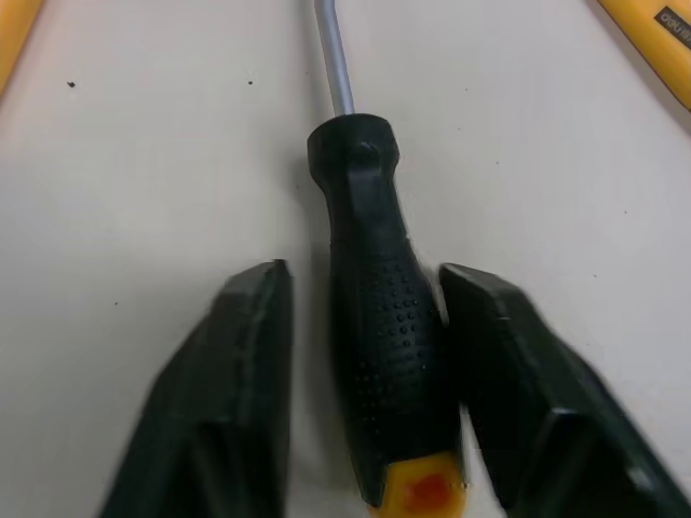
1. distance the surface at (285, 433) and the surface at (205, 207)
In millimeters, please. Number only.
58
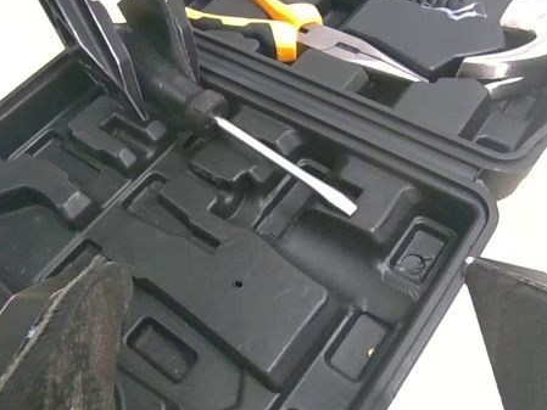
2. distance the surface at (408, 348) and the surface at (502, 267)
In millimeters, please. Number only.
60
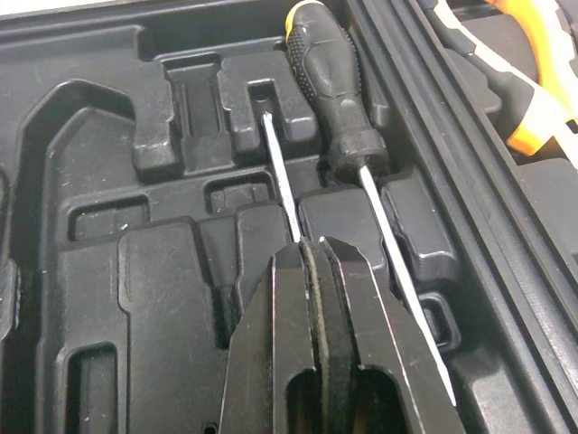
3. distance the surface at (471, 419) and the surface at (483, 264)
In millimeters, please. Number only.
38
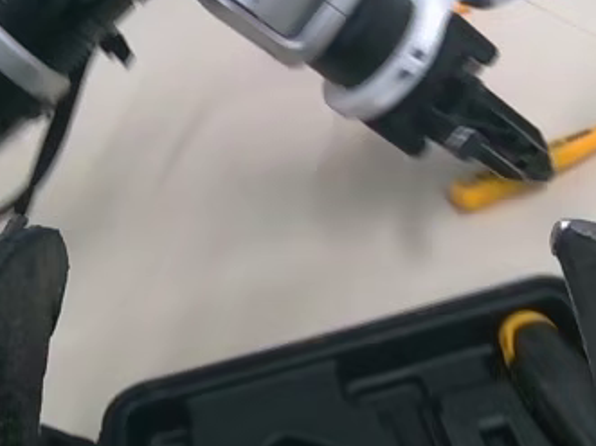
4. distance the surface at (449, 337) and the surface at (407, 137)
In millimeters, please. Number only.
92
